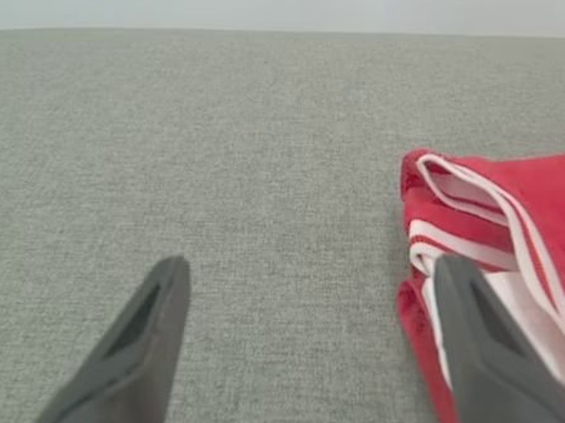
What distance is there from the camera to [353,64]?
38.0 cm

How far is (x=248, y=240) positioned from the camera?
235 mm

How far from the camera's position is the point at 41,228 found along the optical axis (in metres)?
0.247

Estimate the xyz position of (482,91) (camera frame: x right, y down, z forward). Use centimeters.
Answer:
(11.1, -6.6, 33.7)

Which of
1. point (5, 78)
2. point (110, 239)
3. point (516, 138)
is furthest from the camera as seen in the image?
point (5, 78)

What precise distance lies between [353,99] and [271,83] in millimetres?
53

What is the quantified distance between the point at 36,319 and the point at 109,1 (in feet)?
1.638

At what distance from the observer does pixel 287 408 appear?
7.06 inches

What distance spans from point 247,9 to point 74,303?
480 mm

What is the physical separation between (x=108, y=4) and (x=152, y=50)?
264 mm

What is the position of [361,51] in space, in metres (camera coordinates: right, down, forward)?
(0.052, -0.104, 0.403)

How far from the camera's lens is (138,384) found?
0.272 feet

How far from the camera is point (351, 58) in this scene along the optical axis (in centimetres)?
38.9

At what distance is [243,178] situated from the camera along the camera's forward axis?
270 mm

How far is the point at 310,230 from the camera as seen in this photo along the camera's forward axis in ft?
0.784

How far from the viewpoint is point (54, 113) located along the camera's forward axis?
32.9cm

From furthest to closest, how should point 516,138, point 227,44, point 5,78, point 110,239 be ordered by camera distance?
point 227,44 > point 5,78 > point 516,138 > point 110,239

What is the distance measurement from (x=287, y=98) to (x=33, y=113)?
13.5cm

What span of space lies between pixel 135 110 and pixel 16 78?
0.324 ft

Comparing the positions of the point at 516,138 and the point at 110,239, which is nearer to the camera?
the point at 110,239

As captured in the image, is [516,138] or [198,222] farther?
[516,138]

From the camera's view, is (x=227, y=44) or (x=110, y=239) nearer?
(x=110, y=239)

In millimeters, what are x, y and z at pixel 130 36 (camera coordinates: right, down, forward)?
(-106, -123, 441)
